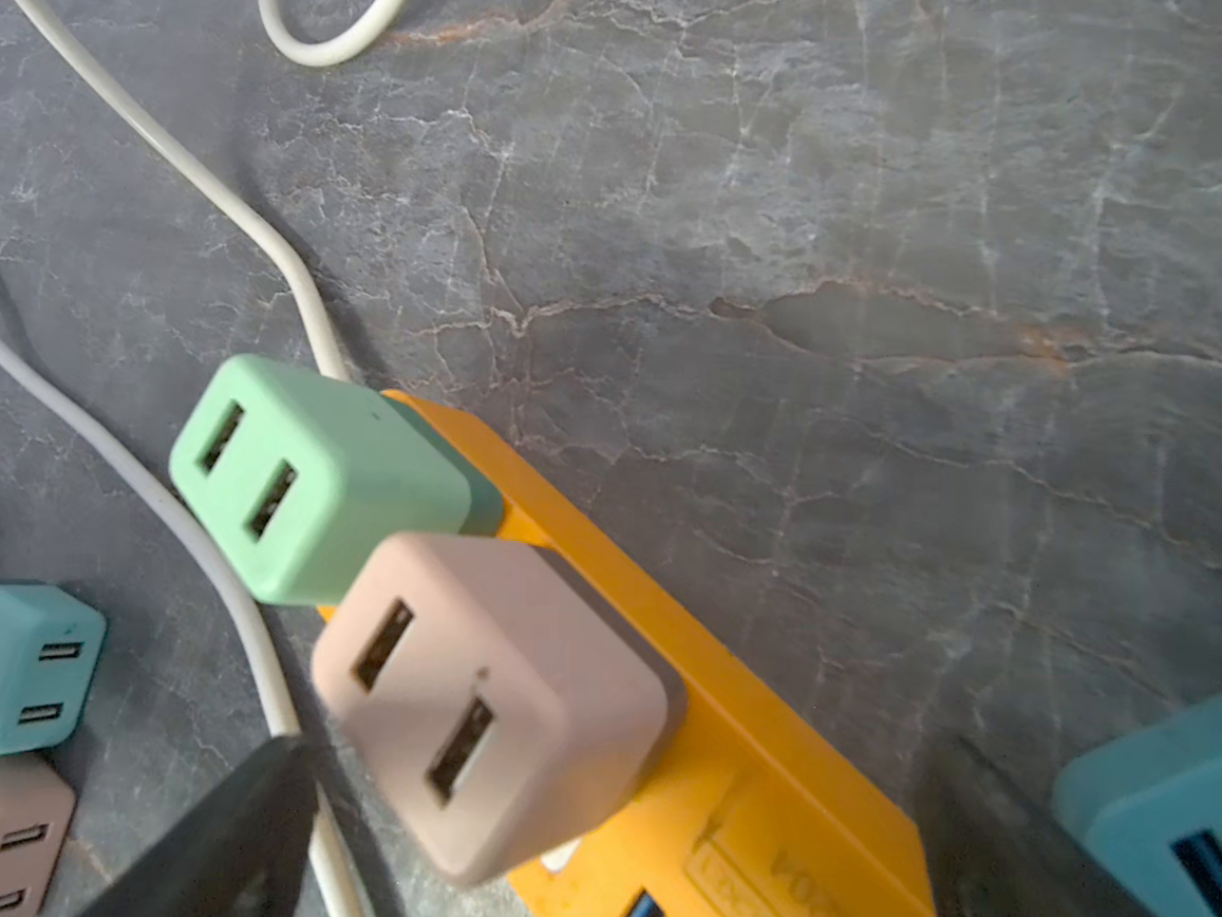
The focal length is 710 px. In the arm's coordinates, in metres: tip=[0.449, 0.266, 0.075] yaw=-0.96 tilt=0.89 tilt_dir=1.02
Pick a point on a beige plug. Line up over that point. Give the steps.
Beige plug: pixel (506, 705)
Where the gripper would land: (602, 779)
Error right in the image ≈ -0.006 m
Error up in the image ≈ 0.009 m
Image right, in the arm's axes = (cos(yaw), sin(yaw)) = (cos(-0.96), sin(-0.96)) = (0.574, -0.819)
Image up, in the arm's axes = (-sin(yaw), cos(yaw)) = (0.819, 0.574)
Move = error right · image right + error up · image up = -0.006 · (0.574, -0.819) + 0.009 · (0.819, 0.574) = (0.004, 0.010) m
Target = tip + move = (0.449, 0.266) + (0.004, 0.010) = (0.453, 0.276) m
Distance to move = √(0.004² + 0.010²) = 0.011 m
Lined up already (within 0.02 m)? 0.011 < 0.02, so yes
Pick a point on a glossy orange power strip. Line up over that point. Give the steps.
Glossy orange power strip: pixel (773, 855)
Where the gripper would land: (602, 779)
Error right in the image ≈ 0.014 m
Error up in the image ≈ -0.015 m
Image right, in the arm's axes = (cos(yaw), sin(yaw)) = (cos(-0.96), sin(-0.96)) = (0.574, -0.819)
Image up, in the arm's axes = (-sin(yaw), cos(yaw)) = (0.819, 0.574)
Move = error right · image right + error up · image up = 0.014 · (0.574, -0.819) + (-0.015) · (0.819, 0.574) = (-0.004, -0.020) m
Target = tip + move = (0.449, 0.266) + (-0.004, -0.020) = (0.445, 0.246) m
Distance to move = √((-0.004)² + (-0.020)²) = 0.02040 m
Lined up already (within 0.02 m)? 0.02040 ≥ 0.02, so no
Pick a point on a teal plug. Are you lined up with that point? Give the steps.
Teal plug: pixel (13, 696)
Where the gripper would land: (602, 779)
Error right in the image ≈ -0.223 m
Error up in the image ≈ 0.000 m
Image right, in the arm's axes = (cos(yaw), sin(yaw)) = (cos(-0.96), sin(-0.96)) = (0.574, -0.819)
Image up, in the arm's axes = (-sin(yaw), cos(yaw)) = (0.819, 0.574)
Move = error right · image right + error up · image up = -0.223 · (0.574, -0.819) + 0.000 · (0.819, 0.574) = (-0.128, 0.183) m
Target = tip + move = (0.449, 0.266) + (-0.128, 0.183) = (0.321, 0.449) m
Distance to move = √((-0.128)² + 0.183²) = 0.223 m
Lined up (within 0.02 m)? 0.223 ≥ 0.02, so no
